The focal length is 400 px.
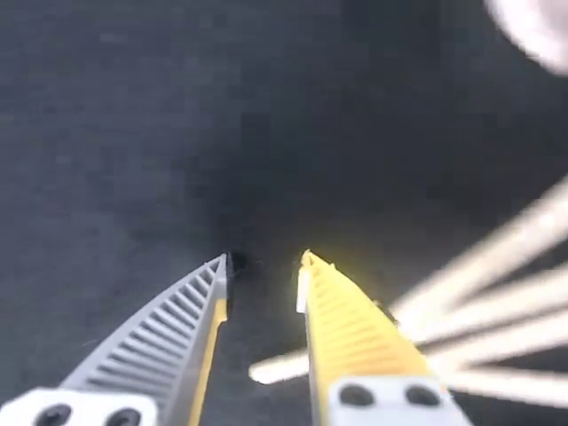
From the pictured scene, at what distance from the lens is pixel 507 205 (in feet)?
0.392

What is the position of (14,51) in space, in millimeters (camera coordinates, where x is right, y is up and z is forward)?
(-65, 39, 101)

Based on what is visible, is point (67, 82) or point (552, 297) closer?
point (67, 82)

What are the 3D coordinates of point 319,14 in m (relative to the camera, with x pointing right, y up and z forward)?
(0.011, 0.047, 0.100)

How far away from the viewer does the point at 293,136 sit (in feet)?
0.360

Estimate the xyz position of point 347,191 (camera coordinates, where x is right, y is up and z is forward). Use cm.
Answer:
(2.1, 0.5, 11.6)

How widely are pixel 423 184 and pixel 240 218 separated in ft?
0.176

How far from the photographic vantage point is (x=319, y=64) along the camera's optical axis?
0.340 ft

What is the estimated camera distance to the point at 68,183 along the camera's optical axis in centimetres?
11.2

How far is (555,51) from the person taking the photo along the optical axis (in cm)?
10.6

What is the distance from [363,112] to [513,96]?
4.0 centimetres

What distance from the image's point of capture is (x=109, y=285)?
12.3 centimetres

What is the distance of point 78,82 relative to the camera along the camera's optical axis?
0.103m

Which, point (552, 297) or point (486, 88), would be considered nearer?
point (486, 88)

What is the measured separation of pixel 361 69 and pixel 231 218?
0.177ft

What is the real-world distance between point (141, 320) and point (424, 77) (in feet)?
0.303

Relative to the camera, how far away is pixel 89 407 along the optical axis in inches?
2.64

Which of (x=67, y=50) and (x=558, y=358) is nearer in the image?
(x=67, y=50)

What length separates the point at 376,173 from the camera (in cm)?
11.4

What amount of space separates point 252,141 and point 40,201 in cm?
6.2

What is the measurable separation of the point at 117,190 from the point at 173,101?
0.030 meters
